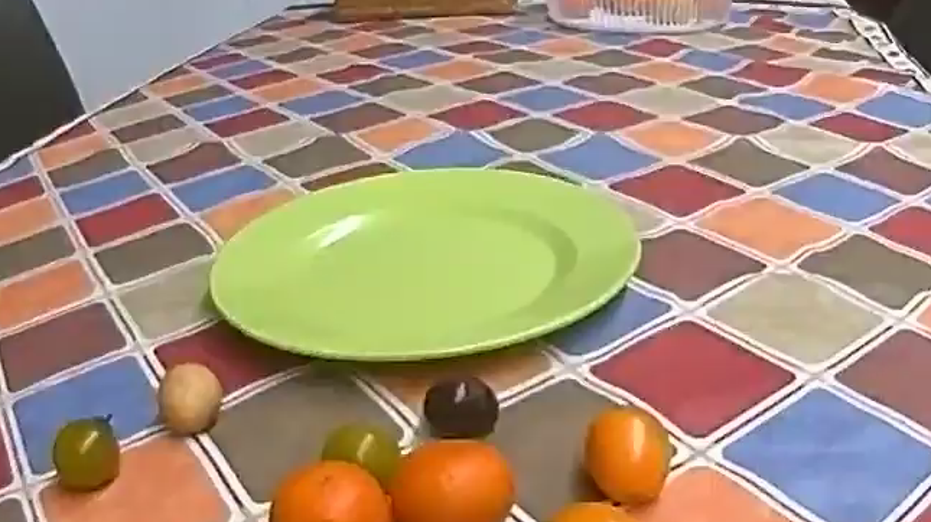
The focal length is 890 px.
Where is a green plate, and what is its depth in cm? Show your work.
Pixel: (409, 264)
Edge pixels: (209, 286), (637, 244)
Span in the image = √((637 - 209)² + (286 - 244)²) = 430 px
Physical span ≈ 21.8 cm
Depth = focal length × physical span / span in the image = 890 × 21.8 / 430 = 45.1 cm
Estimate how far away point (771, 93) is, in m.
0.789
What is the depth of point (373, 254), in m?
0.481
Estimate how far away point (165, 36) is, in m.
1.761
